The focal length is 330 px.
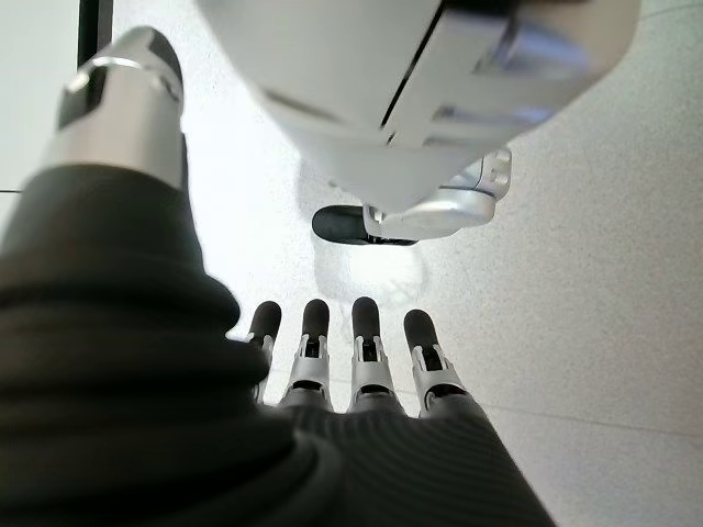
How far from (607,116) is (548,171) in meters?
0.076

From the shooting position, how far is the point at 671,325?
362mm

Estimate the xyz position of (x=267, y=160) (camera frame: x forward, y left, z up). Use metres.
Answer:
(0.359, 0.062, 0.116)

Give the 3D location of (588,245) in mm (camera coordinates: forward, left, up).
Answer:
(356, -289, 23)

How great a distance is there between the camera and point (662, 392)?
14.92 inches

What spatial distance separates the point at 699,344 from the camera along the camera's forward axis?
1.186ft

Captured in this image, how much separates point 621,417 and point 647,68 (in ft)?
1.278

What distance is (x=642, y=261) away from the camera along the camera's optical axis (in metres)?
0.353

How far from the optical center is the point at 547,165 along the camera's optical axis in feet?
1.122

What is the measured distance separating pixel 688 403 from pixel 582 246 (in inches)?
9.58

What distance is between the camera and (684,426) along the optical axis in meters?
0.382

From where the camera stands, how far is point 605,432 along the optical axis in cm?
37.4

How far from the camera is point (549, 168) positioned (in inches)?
13.50

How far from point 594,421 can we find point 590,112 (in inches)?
13.82

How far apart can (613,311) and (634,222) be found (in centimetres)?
10.0

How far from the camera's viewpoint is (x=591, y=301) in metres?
0.367

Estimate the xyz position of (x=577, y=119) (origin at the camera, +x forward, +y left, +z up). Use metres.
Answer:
(0.331, -0.258, 0.151)

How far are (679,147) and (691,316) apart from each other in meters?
0.188
